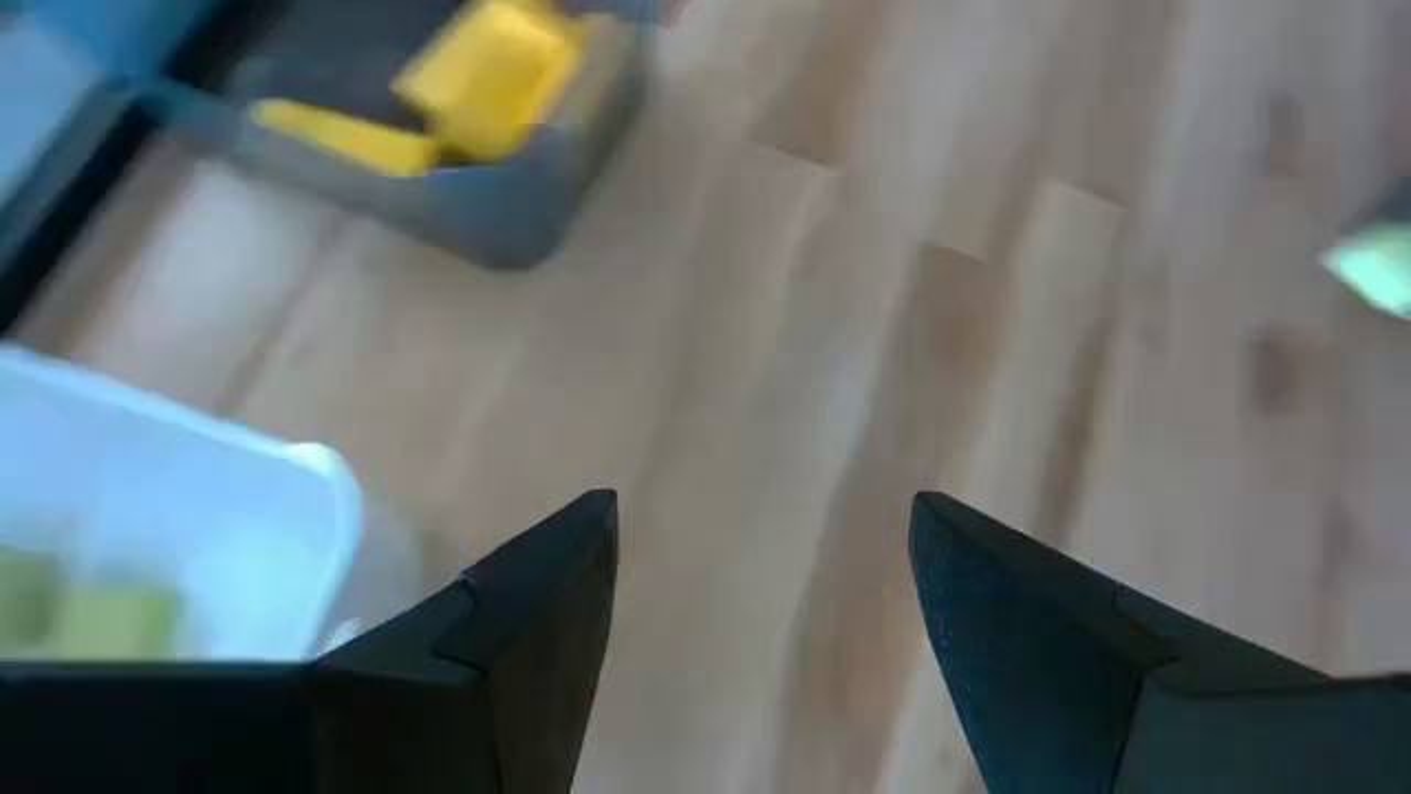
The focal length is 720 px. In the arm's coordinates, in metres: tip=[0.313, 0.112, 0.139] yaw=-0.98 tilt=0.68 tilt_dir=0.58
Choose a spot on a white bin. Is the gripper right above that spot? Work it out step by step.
White bin: pixel (188, 506)
Spot straight below the gripper: (736, 595)
Gap right in the image ~ -0.195 m
Gap up in the image ~ 0.029 m
Image right, in the arm's axes = (cos(yaw), sin(yaw)) = (cos(-0.98), sin(-0.98)) = (0.557, -0.830)
Image up, in the arm's axes = (-sin(yaw), cos(yaw)) = (0.830, 0.557)
Move = gap right * image right + gap up * image up = -0.195 * (0.557, -0.830) + 0.029 * (0.830, 0.557) = (-0.085, 0.178) m
New position = tip + move = (0.313, 0.112) + (-0.085, 0.178) = (0.228, 0.290) m
Distance to move = sqrt((-0.085)**2 + 0.178**2) = 0.197 m
Lined up (within 0.02 m)? 0.197 >= 0.02, so no
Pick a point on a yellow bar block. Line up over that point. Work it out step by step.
Yellow bar block: pixel (400, 153)
Spot straight below the gripper: (736, 595)
Gap right in the image ~ -0.130 m
Gap up in the image ~ 0.165 m
Image right, in the arm's axes = (cos(yaw), sin(yaw)) = (cos(-0.98), sin(-0.98)) = (0.557, -0.830)
Image up, in the arm's axes = (-sin(yaw), cos(yaw)) = (0.830, 0.557)
Move = gap right * image right + gap up * image up = -0.130 * (0.557, -0.830) + 0.165 * (0.830, 0.557) = (0.065, 0.200) m
New position = tip + move = (0.313, 0.112) + (0.065, 0.200) = (0.378, 0.312) m
Distance to move = sqrt(0.065**2 + 0.200**2) = 0.210 m
Lined up before moving (within 0.02 m)? 0.210 >= 0.02, so no
